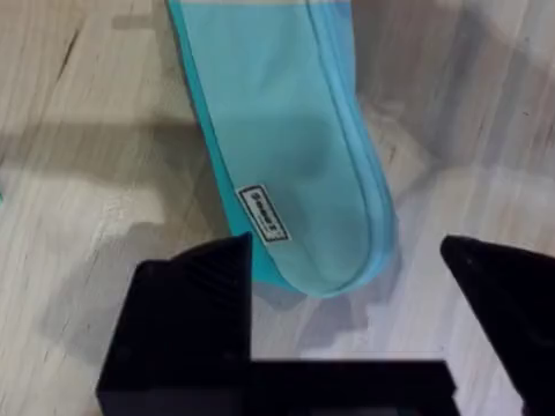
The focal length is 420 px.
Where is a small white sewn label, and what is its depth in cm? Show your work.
Position in the image: (252, 194)
Edges: (248, 186), (277, 241)
Size in pixels = sqrt((277 - 248)^2 + (241 - 186)^2) = 62 px
Real size ≈ 3.2 cm
Distance from the camera = focal length * real size / size in pixels = 420 * 3.2 / 62 = 21.7 cm
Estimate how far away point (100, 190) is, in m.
0.240
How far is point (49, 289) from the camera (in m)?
0.234
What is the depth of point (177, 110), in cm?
25.1
